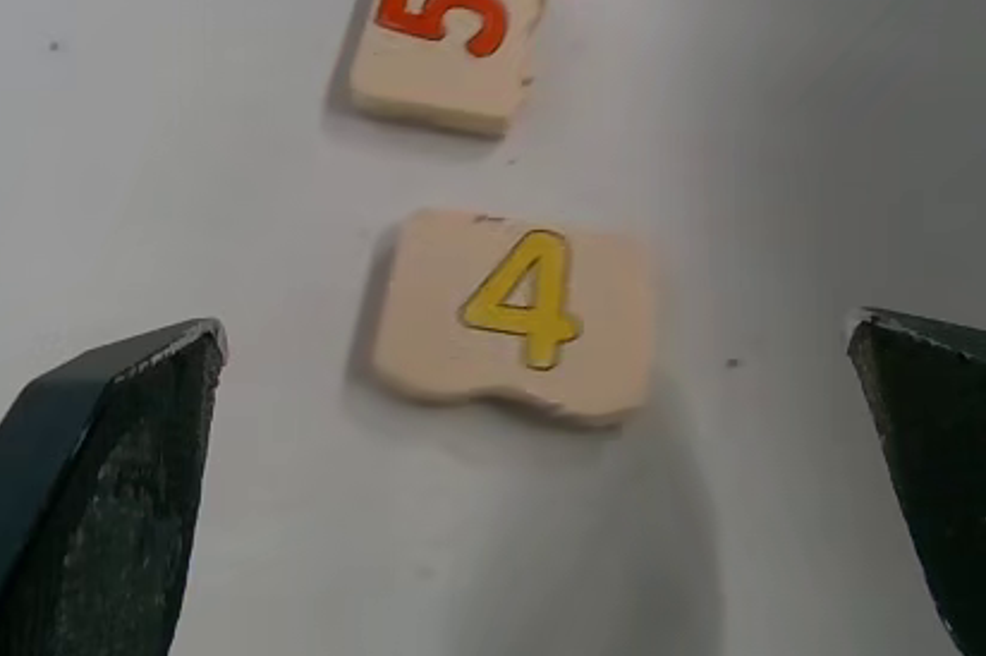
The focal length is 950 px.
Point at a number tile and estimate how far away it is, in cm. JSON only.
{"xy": [510, 310], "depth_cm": 12.5}
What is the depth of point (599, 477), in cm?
11.8
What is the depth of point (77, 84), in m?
0.144
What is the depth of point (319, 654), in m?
0.106
